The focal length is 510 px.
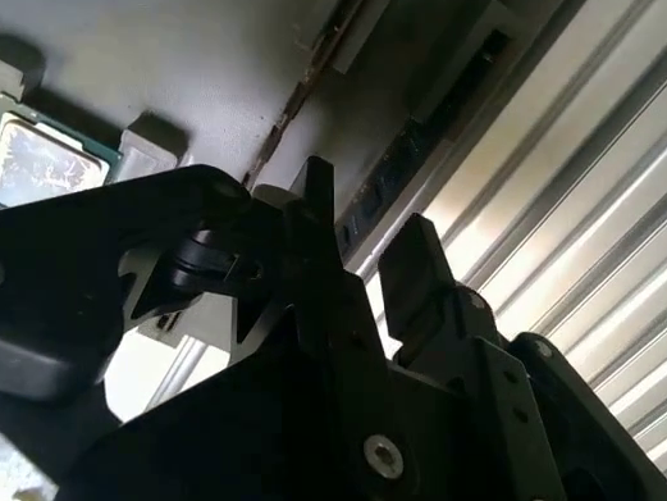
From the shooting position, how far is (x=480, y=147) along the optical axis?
0.551 feet

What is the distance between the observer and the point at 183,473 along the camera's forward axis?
6.1cm

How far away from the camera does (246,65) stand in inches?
5.81

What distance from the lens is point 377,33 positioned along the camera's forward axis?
0.14 meters

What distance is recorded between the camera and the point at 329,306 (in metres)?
0.09

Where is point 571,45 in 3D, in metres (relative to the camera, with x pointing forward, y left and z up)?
(0.151, -0.073, 0.063)

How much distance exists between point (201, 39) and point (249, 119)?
27mm

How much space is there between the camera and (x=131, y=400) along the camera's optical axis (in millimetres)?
230

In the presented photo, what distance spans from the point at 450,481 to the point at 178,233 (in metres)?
0.06

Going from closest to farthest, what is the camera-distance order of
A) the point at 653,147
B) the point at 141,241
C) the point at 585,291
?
the point at 141,241
the point at 653,147
the point at 585,291

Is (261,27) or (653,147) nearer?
(261,27)

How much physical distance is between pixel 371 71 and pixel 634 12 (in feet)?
0.27

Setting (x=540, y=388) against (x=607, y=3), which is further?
(x=607, y=3)

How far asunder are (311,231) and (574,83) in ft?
0.35

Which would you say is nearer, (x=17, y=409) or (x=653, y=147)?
(x=17, y=409)

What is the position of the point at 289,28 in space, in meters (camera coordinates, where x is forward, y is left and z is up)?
(0.142, 0.012, 0.063)

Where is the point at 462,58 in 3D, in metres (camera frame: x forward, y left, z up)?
(0.127, -0.033, 0.049)

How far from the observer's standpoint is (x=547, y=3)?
0.462 feet

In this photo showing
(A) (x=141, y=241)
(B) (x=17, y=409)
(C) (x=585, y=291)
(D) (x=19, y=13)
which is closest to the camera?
(B) (x=17, y=409)

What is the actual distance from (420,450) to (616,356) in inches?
7.04

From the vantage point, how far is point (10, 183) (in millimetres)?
155

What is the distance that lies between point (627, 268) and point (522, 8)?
11.0 centimetres

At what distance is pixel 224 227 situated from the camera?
0.10m
